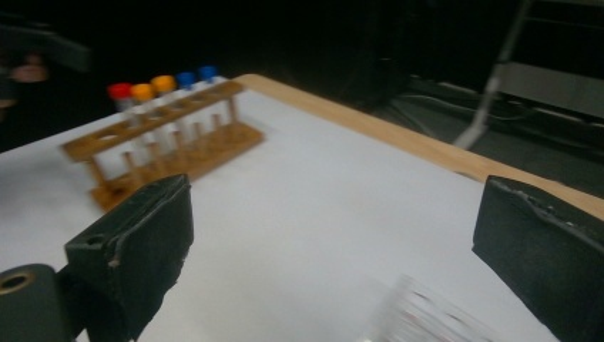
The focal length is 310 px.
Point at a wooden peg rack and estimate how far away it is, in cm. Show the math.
Pixel: (204, 148)
Opposite edges: (92, 173), (239, 119)
Apparent size = √((239 − 92)² + (173 − 119)²) = 157 px
Real size ≈ 19.7 cm
Distance from the camera = focal length × real size / apparent size = 310 × 19.7 / 157 = 38.9 cm
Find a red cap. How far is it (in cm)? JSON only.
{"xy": [118, 90], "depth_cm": 33.8}
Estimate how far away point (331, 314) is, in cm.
27.5
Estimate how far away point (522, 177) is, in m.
0.453
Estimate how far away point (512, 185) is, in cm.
7.7
